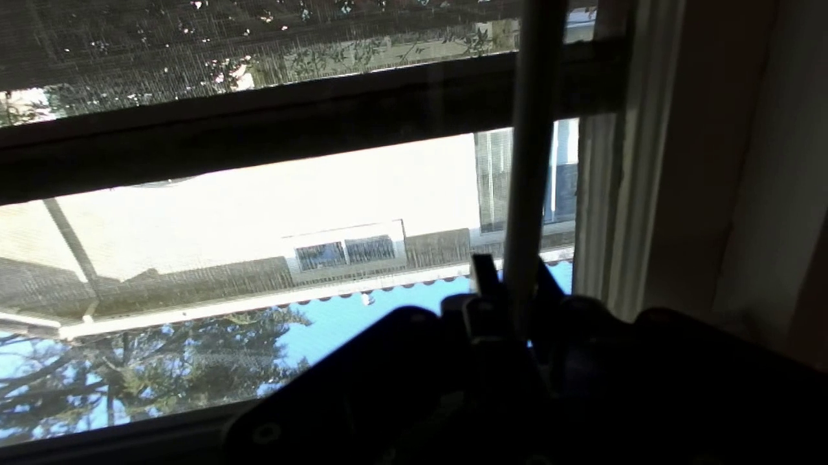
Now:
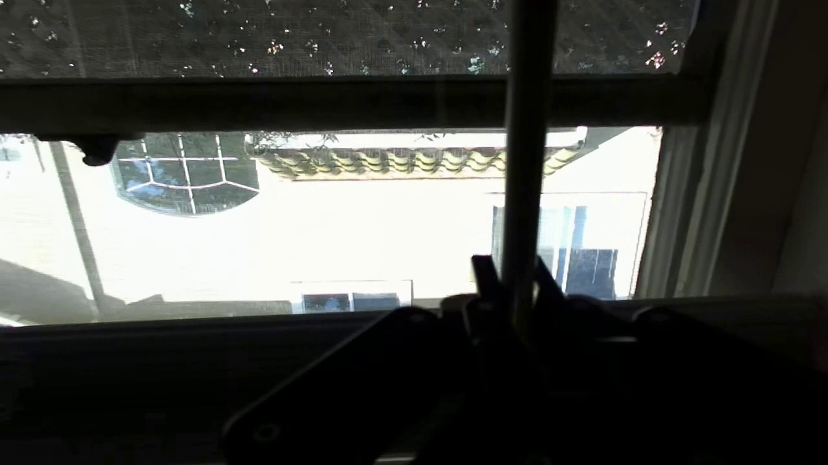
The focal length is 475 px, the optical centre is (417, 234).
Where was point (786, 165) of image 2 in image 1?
[720, 162]
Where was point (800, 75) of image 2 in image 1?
[729, 49]
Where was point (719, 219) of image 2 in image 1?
[645, 231]
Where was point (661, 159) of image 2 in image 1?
[581, 148]
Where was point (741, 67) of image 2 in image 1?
[654, 44]
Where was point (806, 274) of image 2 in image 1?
[751, 291]
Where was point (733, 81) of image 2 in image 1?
[646, 61]
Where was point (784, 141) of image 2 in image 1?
[715, 134]
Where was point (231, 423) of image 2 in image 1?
on the gripper
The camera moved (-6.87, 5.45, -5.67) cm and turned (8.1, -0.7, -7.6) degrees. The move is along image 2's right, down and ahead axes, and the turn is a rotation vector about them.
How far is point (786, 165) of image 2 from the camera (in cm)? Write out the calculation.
Same point in image 1: (720, 162)
Lens distortion: small
Corrected for the turn = (720, 162) rotated by (-8.1, 0.7, 7.6) degrees = (729, 270)
Disparity in y = 270 − 165 = 105 px
Pixels from centre = 270 − 234 = 36 px
Depth = (focal length × move down − pixels from centre × move ahead) ÷ disparity = (475 × 5.45 − 36 × (-5.67)) ÷ 105 = (2588.75 − (-204.12)) ÷ 105 = 2792.87 ÷ 105 = 26.6 cm
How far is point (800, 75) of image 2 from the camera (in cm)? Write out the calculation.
Same point in image 1: (729, 49)
Lens distortion: small
Corrected for the turn = (729, 49) rotated by (-8.1, 0.7, 7.6) degrees = (742, 163)
Disparity in y = 163 − 75 = 88 px
Pixels from centre = 163 − 234 = -71 px
Depth = (focal length × move down − pixels from centre × move ahead) ÷ disparity = (475 × 5.45 − (-71) × (-5.67)) ÷ 88 = (2588.75 − 402.57) ÷ 88 = 2186.18 ÷ 88 = 24.8 cm
